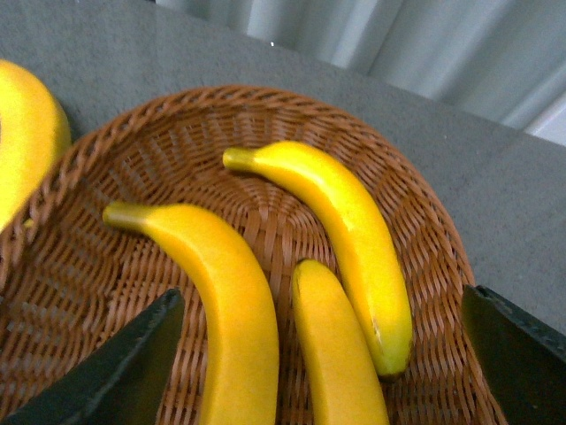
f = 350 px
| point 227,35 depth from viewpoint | 419 mm |
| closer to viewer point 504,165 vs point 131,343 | Point 131,343 |
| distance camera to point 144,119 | 222 mm |
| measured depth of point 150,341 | 80 mm |
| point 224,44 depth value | 406 mm |
